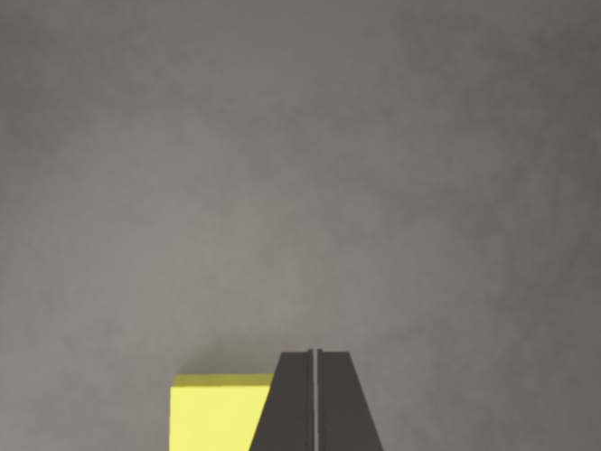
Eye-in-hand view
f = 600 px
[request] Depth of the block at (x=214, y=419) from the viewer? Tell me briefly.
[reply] The block at (x=214, y=419) is at a depth of 0.233 m.
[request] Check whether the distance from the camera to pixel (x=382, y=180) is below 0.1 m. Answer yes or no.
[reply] no
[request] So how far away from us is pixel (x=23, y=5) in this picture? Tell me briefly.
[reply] Pixel (x=23, y=5) lies at roughly 0.255 m from the camera.
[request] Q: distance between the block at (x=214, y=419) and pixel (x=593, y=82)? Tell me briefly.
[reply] Taking depth into account, the block at (x=214, y=419) and pixel (x=593, y=82) are 0.230 m apart.
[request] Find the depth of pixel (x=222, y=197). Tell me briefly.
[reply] Pixel (x=222, y=197) sits 0.261 m from the camera.
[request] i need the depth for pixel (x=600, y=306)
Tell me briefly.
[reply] Pixel (x=600, y=306) has a depth from the camera of 0.279 m.
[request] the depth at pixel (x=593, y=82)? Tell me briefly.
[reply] The distance between the lens and pixel (x=593, y=82) is 0.283 m.
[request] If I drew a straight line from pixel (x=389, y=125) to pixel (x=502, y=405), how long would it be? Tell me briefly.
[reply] A string stretched from pixel (x=389, y=125) to pixel (x=502, y=405) would measure 0.138 m.
